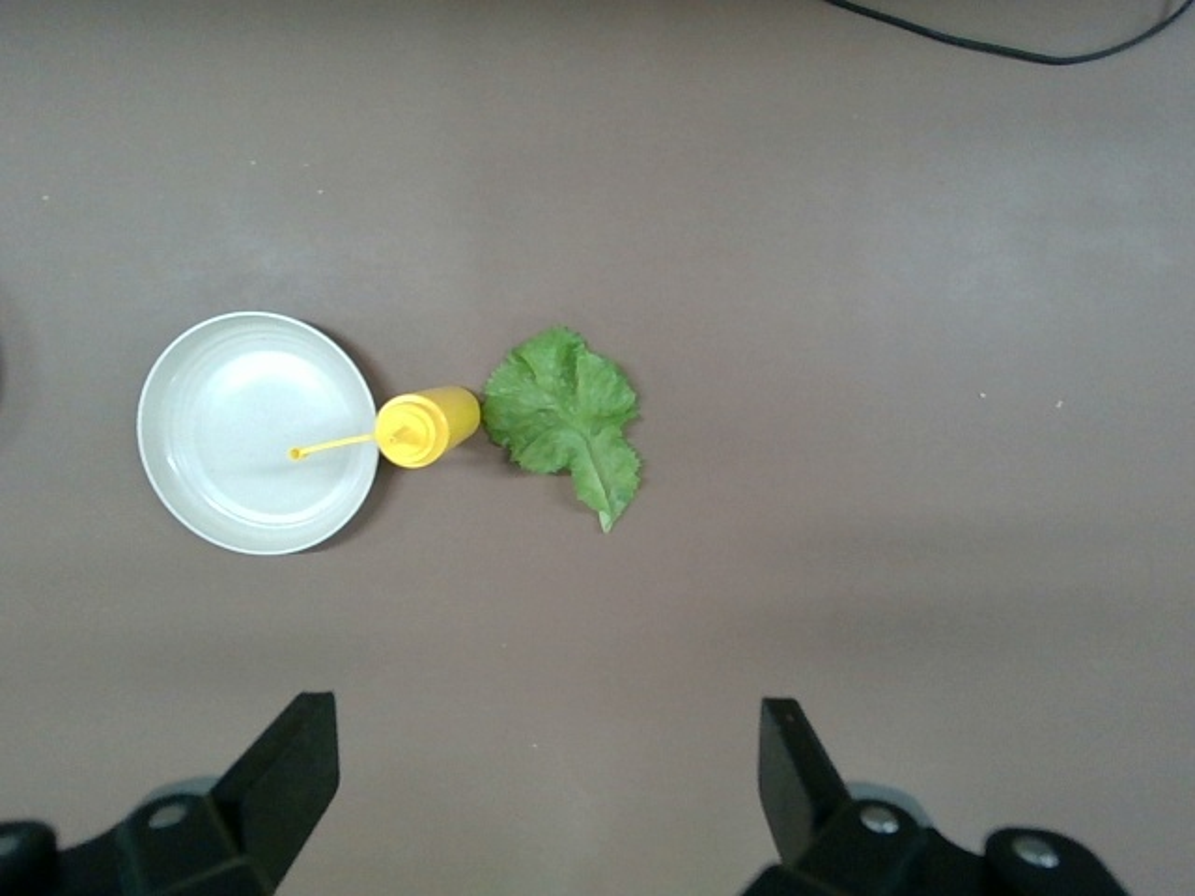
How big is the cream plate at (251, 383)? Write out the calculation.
Physical size ≈ 19.8 cm
Opposite edges: (257, 312), (257, 553)
Apparent size = 553 - 312 = 241 px
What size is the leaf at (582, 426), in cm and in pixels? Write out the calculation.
Physical size ≈ 14.1 cm
Opposite edges: (502, 364), (637, 469)
Apparent size = √((637 - 502)² + (469 - 364)²) = 171 px
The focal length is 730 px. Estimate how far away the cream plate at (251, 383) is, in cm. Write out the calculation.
Depth = focal length × physical size / apparent size = 730 × 19.8 / 241 = 60.0 cm
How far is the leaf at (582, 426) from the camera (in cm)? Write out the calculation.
Depth = focal length × physical size / apparent size = 730 × 14.1 / 171 = 60.2 cm
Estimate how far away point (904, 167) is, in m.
0.576
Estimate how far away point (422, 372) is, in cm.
60.0
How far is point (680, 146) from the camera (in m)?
0.575
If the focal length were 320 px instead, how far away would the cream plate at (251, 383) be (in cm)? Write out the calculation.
Depth = focal length × physical size / apparent size = 320 × 19.8 / 241 = 26.3 cm
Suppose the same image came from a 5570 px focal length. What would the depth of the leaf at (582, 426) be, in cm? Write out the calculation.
Depth = focal length × physical size / apparent size = 5570 × 14.1 / 171 = 459.3 cm
